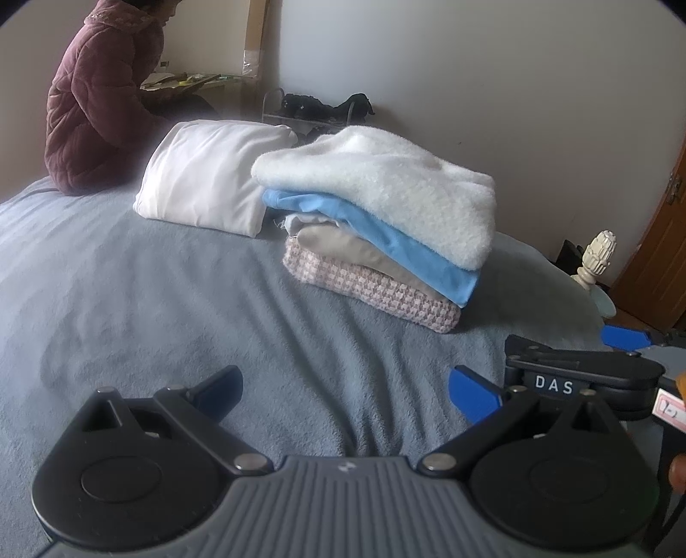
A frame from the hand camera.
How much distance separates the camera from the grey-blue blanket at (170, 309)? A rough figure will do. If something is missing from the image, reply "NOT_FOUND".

369 millimeters.

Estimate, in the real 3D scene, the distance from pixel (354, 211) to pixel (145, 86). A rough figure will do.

1772 millimeters.

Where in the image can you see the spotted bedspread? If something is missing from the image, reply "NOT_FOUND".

NOT_FOUND

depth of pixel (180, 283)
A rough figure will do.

405 millimeters.

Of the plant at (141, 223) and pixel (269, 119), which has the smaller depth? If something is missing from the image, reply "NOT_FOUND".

NOT_FOUND

